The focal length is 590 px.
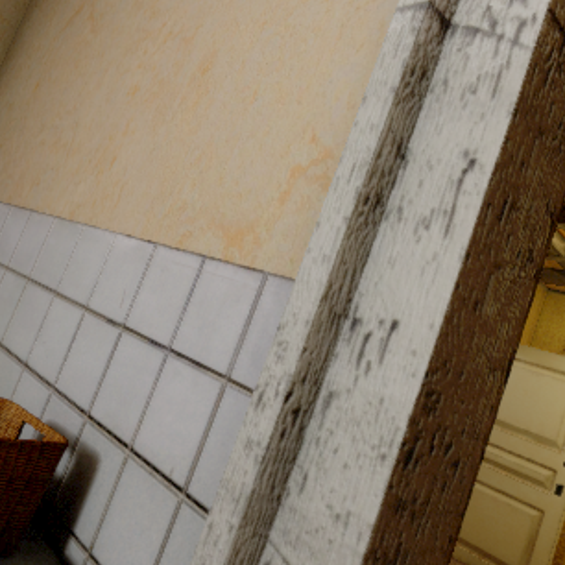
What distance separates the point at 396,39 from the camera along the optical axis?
852mm

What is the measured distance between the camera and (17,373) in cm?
144

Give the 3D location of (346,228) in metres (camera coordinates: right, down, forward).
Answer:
(0.09, -0.08, 0.80)

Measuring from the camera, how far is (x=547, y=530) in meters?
5.18

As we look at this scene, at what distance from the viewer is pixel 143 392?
3.56 ft

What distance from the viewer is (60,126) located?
70.3 inches

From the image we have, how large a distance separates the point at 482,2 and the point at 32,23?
83.6 inches

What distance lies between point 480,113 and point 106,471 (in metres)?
0.87

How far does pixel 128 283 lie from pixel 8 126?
1258 millimetres

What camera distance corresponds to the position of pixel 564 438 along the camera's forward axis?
17.5ft

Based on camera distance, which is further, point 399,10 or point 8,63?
point 8,63

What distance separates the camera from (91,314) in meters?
1.30

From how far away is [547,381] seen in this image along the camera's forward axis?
5.54 metres

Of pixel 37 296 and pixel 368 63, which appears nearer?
pixel 368 63

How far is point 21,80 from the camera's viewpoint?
2.21 metres

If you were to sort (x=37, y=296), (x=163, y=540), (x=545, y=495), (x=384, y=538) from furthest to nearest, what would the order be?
(x=545, y=495), (x=37, y=296), (x=163, y=540), (x=384, y=538)

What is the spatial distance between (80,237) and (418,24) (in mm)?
967

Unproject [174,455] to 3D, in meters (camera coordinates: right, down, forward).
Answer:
(-0.18, 0.28, 0.98)

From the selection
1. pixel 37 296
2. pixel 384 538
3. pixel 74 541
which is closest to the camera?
pixel 384 538

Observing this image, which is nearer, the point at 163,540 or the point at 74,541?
the point at 163,540

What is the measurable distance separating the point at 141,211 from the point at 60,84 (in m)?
0.89

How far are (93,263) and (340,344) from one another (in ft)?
2.53

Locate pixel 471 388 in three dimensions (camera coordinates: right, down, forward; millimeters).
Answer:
(255, 141, 806)
